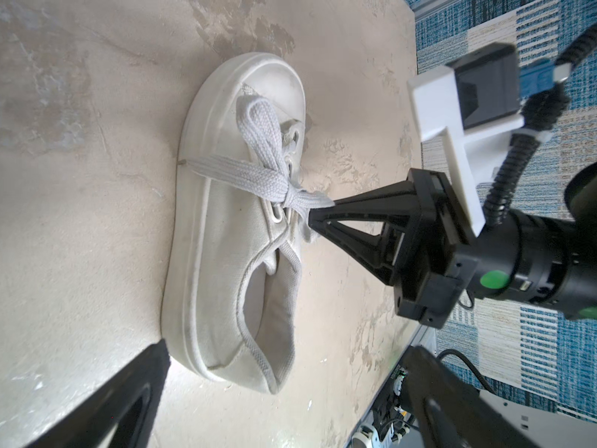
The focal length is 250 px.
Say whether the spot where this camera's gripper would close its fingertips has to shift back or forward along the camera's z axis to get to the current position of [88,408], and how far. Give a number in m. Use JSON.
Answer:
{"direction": "back", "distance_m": 0.031}

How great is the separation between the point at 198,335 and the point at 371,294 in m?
0.347

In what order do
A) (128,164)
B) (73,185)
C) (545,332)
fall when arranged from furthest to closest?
(545,332) > (128,164) > (73,185)

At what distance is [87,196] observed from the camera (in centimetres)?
14.9

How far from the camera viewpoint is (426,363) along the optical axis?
0.085m

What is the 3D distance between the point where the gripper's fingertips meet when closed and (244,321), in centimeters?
6.6

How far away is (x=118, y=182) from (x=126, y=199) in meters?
0.011

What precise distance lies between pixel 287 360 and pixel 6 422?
0.152m

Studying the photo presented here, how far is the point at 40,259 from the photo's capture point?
135 mm

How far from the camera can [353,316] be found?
0.404m

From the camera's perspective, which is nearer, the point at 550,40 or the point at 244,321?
the point at 244,321

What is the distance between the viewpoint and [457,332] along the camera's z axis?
29.03 inches

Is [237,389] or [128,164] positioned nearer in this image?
[128,164]

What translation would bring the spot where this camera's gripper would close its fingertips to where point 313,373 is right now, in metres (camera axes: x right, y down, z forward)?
(0.024, 0.131, 0.232)

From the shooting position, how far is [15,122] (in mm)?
125

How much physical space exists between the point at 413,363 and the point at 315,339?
255 mm

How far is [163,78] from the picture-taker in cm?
18.1

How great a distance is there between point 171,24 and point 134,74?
0.052m

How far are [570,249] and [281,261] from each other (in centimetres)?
17.7

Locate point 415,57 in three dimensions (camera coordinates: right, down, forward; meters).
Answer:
(0.281, -0.378, 0.611)

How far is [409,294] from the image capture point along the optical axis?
173 mm

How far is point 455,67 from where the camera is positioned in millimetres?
126

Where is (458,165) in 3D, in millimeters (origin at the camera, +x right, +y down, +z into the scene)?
(90, -31, 145)

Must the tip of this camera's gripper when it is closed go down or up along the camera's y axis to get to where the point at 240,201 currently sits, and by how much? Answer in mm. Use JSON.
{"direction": "up", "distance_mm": 63}

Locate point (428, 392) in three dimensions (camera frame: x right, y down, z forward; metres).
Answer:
(0.042, 0.051, 0.085)

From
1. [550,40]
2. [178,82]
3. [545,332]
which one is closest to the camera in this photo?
[178,82]

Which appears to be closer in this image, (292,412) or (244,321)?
(244,321)
